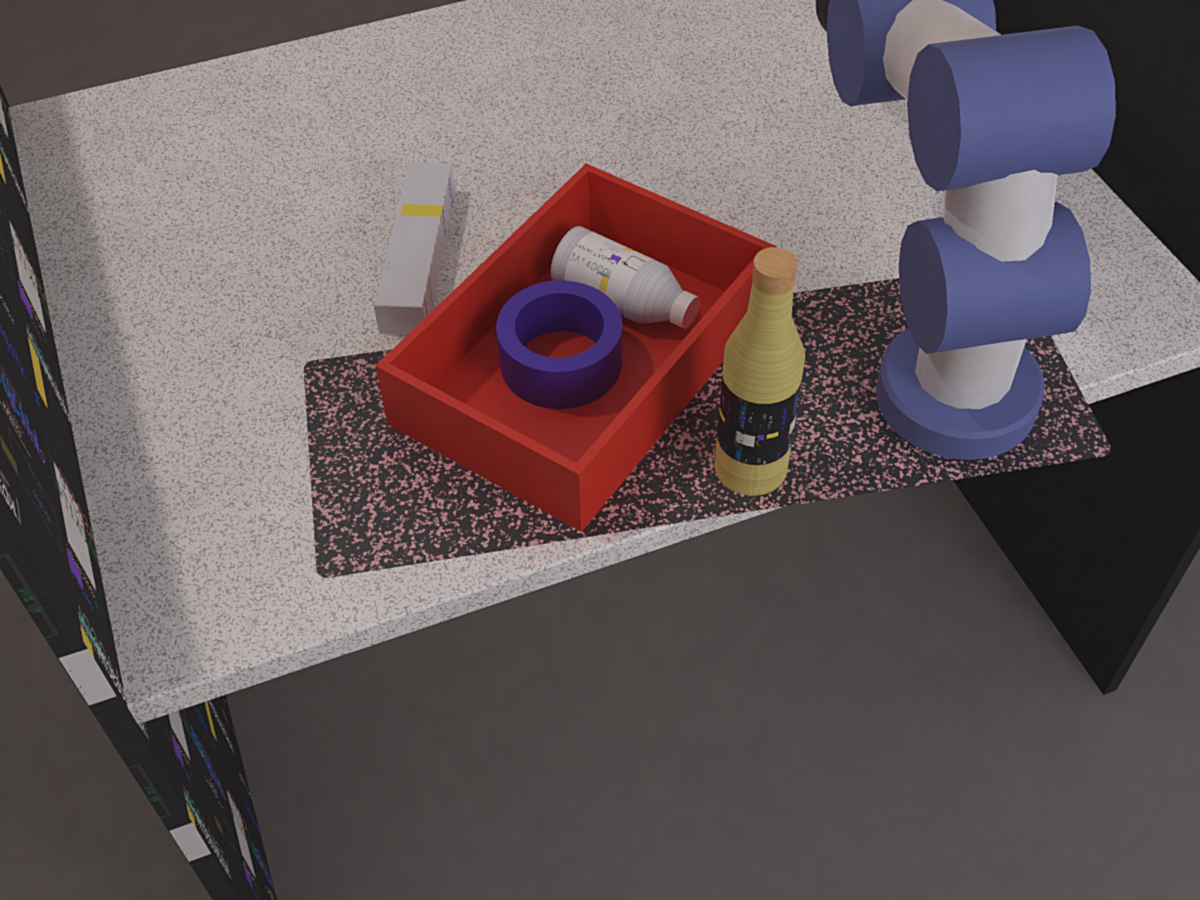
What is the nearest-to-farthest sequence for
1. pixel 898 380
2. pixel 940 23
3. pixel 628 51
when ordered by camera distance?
1. pixel 940 23
2. pixel 898 380
3. pixel 628 51

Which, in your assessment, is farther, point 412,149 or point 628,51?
point 628,51

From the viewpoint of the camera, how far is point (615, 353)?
115.4 centimetres

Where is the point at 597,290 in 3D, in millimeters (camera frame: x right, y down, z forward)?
(-2, -138, 1186)

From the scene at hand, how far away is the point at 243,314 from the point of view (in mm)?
1245

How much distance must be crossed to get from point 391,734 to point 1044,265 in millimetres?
1076

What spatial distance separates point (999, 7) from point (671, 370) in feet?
2.404

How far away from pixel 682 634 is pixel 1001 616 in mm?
433

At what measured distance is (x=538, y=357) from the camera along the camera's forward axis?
113.8 centimetres

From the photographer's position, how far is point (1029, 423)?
112.1 centimetres

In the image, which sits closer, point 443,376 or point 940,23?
point 940,23

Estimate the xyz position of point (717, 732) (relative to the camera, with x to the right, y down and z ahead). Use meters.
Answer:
(0.150, 0.361, 1.748)

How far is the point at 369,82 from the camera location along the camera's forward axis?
145.7cm

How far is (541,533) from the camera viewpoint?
108.9cm

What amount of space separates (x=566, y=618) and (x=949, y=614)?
0.519m

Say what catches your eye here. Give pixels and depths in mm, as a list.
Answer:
- bottle [761,382]: 1002 mm
- box [415,247]: 1245 mm

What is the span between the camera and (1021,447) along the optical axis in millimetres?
1137

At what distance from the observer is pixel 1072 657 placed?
180.9 cm
